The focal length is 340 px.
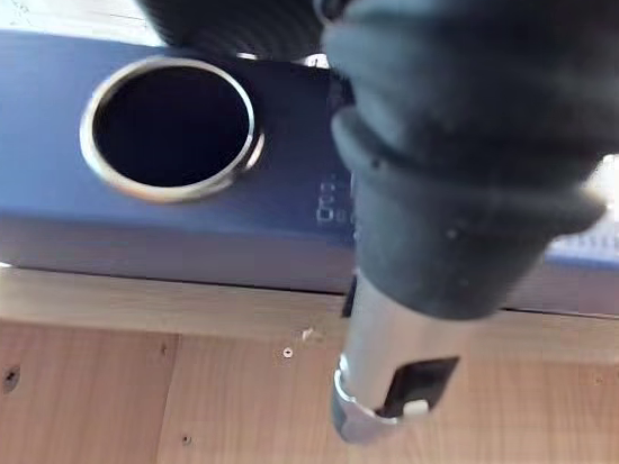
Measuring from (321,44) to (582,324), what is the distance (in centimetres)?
14.9

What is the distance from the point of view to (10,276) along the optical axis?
0.431 ft

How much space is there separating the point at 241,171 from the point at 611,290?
12.0cm

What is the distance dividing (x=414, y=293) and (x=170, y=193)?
65 millimetres

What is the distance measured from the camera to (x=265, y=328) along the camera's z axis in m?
0.132

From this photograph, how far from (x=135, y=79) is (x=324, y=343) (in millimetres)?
98

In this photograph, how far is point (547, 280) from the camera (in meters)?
0.100

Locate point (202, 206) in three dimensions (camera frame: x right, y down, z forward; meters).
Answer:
(-0.028, -0.007, 0.092)

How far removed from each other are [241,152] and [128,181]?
2.9 cm

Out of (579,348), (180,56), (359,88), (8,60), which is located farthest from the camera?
(579,348)

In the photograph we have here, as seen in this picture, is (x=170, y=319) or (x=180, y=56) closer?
(x=180, y=56)

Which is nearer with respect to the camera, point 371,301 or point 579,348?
point 371,301

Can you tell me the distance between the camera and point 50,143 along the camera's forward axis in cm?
9.1

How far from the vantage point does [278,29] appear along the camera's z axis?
0.303 ft

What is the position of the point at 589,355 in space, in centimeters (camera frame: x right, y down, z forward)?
(11.4, 5.0, 13.2)

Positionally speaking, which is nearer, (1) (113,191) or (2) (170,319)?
(1) (113,191)

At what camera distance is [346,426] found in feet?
0.294

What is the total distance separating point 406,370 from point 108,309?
0.115 meters

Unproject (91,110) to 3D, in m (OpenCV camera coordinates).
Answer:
(-0.053, -0.030, 0.088)

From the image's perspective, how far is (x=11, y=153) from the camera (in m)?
0.091

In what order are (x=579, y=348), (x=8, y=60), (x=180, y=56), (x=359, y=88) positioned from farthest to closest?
(x=579, y=348), (x=8, y=60), (x=180, y=56), (x=359, y=88)

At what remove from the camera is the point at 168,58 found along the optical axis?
0.081 m

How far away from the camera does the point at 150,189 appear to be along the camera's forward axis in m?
0.091
